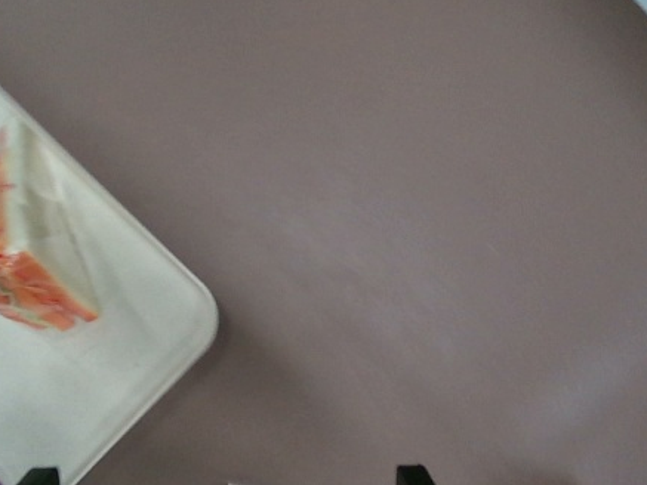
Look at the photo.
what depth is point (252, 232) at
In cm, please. 41.3
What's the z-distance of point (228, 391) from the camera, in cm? 40.9
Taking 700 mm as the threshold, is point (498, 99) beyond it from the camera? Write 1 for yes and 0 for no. 0
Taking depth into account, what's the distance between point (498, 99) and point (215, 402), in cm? 30.3
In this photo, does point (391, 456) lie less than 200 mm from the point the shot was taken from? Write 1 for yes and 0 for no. 0
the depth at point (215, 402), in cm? 40.7
